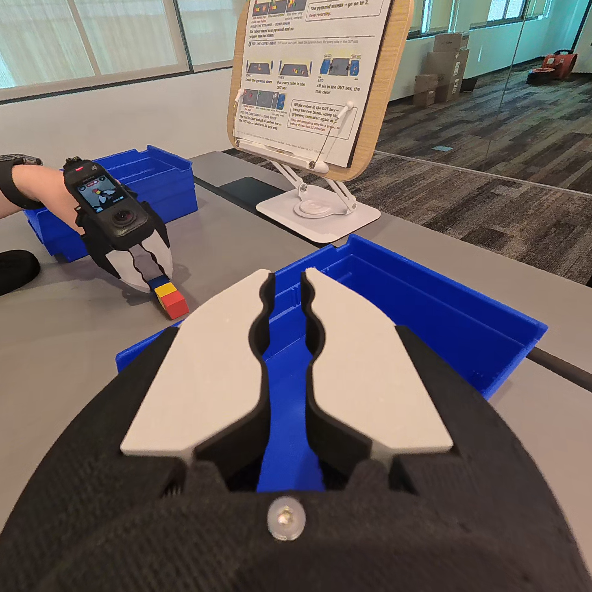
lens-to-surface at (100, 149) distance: 104.7 inches.
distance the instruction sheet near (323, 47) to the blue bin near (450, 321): 15.9 inches.
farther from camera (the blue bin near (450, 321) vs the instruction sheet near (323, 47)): The instruction sheet.
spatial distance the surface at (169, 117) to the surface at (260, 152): 115.3 inches.
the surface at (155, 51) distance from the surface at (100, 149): 37.2 inches.
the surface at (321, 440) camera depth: 2.9 inches.
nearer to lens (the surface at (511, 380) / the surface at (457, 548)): The surface at (457, 548).
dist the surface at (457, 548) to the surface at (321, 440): 1.2 inches.
